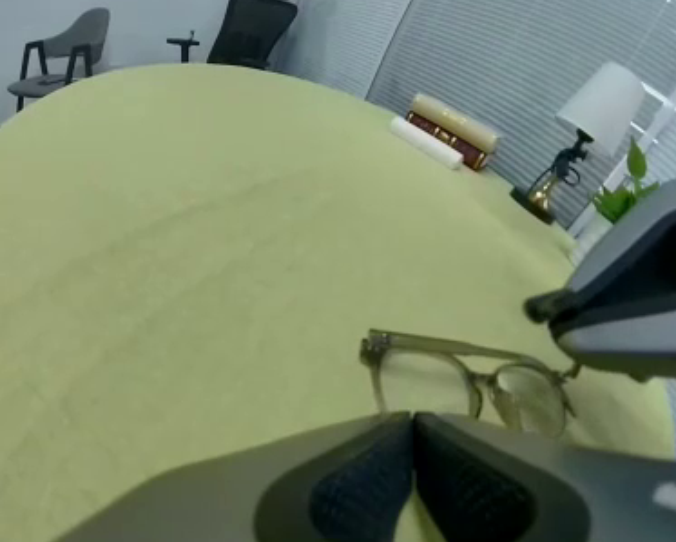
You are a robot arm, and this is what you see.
- range to the spot at (290, 321): 13.4 centimetres
- the spot at (156, 296) z-depth: 12.2 centimetres
- viewer distance to the spot at (484, 100): 76.7 centimetres
- the spot at (557, 209) z-depth: 65.4 centimetres
